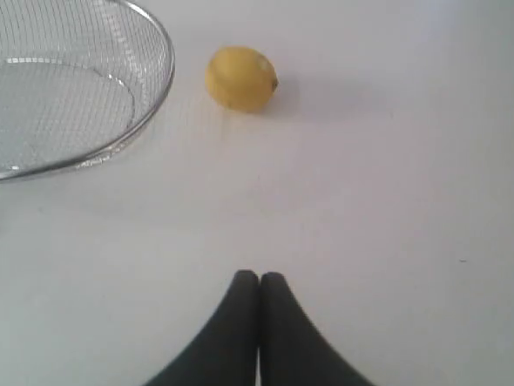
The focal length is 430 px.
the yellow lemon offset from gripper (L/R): left: 1.3 centimeters
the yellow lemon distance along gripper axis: 28.8 centimeters
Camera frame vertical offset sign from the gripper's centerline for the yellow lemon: up
